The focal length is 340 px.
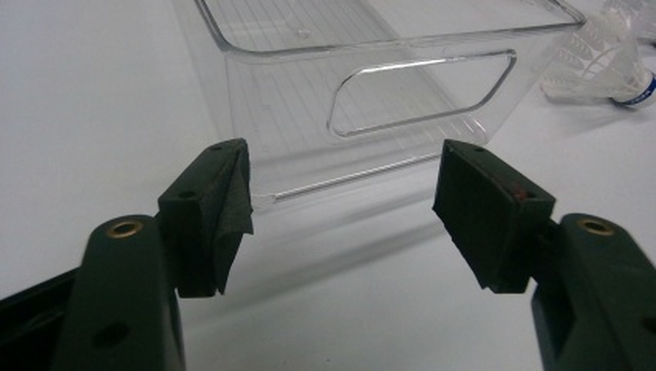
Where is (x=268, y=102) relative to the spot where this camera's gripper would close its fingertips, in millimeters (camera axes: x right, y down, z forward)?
(-27, -26, 17)

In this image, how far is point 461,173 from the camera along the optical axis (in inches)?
3.80

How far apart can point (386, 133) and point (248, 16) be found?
142mm

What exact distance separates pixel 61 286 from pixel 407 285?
0.405 ft

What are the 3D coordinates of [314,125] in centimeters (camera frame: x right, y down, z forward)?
(-0.6, -2.8, 15.5)

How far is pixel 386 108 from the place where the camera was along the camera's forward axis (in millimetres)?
210

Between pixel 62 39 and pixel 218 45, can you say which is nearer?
pixel 218 45

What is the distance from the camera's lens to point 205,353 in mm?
120

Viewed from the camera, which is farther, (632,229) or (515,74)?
(632,229)

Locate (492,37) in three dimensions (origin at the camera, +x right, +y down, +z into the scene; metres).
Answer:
(0.064, -0.057, 0.129)

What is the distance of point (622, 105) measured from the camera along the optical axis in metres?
0.261

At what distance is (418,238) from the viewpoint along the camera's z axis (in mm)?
164

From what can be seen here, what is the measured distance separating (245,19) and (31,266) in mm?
199

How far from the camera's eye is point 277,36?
0.238 meters

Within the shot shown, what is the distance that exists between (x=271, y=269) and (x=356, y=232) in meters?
0.043

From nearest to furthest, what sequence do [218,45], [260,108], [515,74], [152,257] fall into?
[152,257] → [218,45] → [260,108] → [515,74]

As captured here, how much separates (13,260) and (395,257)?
0.503ft

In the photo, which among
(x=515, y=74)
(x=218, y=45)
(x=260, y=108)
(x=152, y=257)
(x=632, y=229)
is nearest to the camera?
(x=152, y=257)

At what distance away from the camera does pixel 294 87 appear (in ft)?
0.403

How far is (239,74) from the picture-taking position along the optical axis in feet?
0.336

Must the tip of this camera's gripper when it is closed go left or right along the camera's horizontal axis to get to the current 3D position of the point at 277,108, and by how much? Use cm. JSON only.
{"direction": "left", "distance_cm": 2.4}

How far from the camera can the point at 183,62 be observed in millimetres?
207

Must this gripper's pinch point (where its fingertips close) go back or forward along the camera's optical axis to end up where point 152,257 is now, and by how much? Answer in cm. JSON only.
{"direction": "back", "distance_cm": 4.3}

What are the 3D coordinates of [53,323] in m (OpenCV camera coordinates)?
(-0.051, 0.025, 0.061)

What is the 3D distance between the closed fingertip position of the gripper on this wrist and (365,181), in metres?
0.072

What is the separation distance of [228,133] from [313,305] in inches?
3.88
